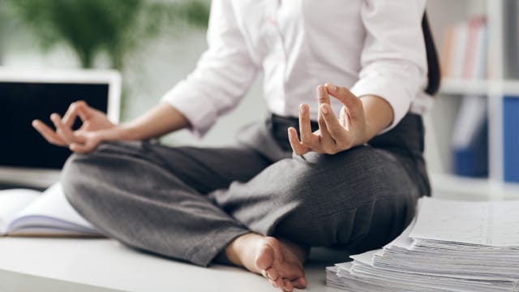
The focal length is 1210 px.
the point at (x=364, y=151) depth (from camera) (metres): 2.21
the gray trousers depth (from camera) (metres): 2.30
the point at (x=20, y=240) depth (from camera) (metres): 2.53
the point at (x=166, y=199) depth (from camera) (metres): 2.40
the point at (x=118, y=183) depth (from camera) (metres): 2.45
